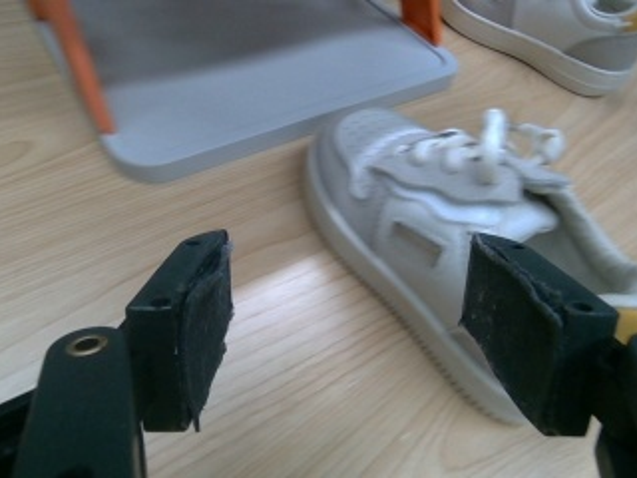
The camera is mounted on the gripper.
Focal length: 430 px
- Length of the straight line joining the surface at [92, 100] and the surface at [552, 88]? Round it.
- 32 centimetres.
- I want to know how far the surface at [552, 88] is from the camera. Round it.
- 34 centimetres.
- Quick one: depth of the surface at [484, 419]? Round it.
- 17 centimetres.
